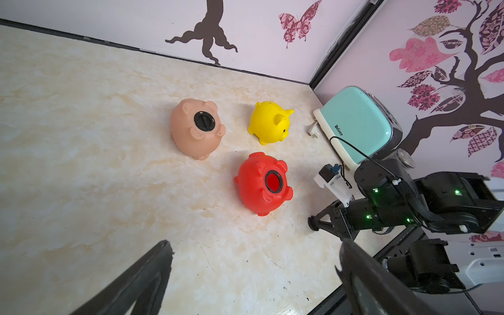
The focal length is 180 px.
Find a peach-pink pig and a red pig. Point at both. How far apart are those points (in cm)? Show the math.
Peach-pink pig: pixel (196, 127), depth ≈ 33.8 cm
Red pig: pixel (261, 185), depth ≈ 33.0 cm
Gap in the image plane ≈ 16.1 cm
Depth gap = 33.8 - 33.0 = 0.8 cm
Straight-line distance = √(gap in the image plane² + depth gap²) = √(16.1² + 0.8²) = 16.1 cm
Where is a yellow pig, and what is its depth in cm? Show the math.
Position in the image: (270, 125)
Opposite edges: (251, 118), (288, 129)
Apparent span = √((288 - 251)² + (129 - 118)²) = 39 px
True span ≈ 10.9 cm
Depth = focal length · true span / apparent span = 180 · 10.9 / 39 = 50.3 cm
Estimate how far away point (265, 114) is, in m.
0.47
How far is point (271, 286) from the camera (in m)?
0.33
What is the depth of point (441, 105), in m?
0.59
